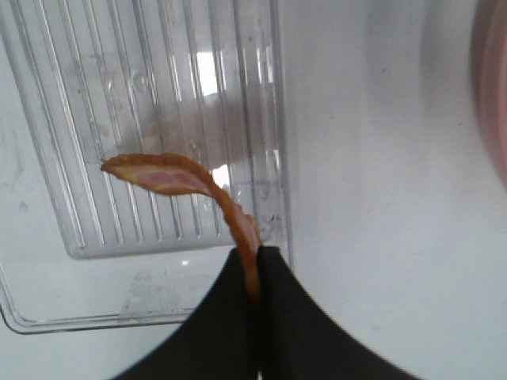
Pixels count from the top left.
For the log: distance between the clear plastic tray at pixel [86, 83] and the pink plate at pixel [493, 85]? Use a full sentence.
As the crow flies, the clear plastic tray at pixel [86, 83] to the pink plate at pixel [493, 85] is 7.3 in.

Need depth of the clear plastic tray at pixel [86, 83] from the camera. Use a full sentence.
The camera is separated from the clear plastic tray at pixel [86, 83] by 7.5 in.

